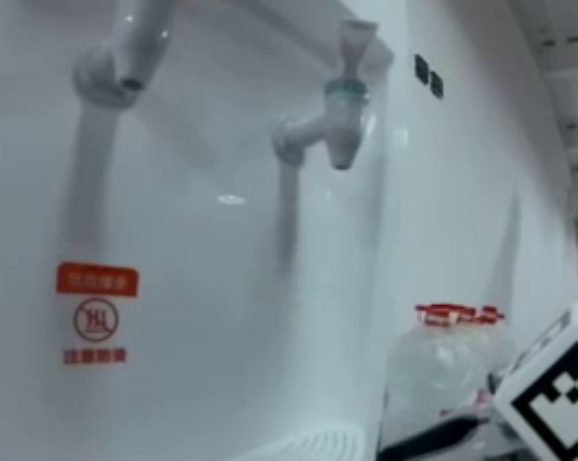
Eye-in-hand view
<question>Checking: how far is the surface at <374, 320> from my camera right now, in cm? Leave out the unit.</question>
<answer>22.4</answer>
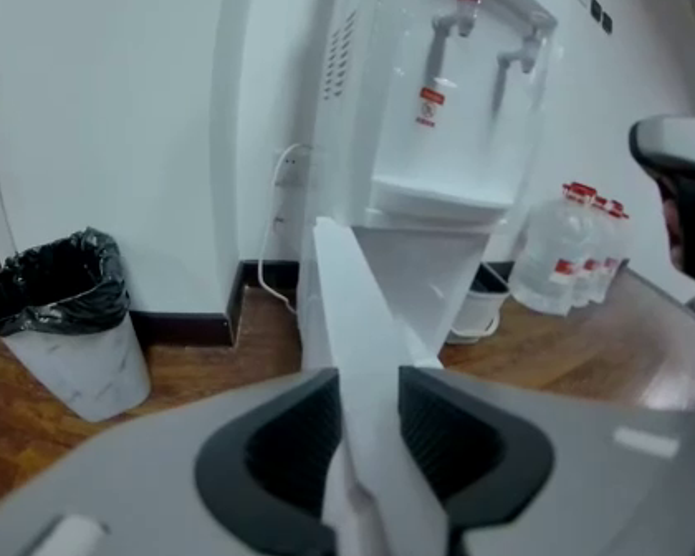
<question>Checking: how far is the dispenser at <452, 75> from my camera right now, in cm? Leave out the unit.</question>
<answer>22.7</answer>
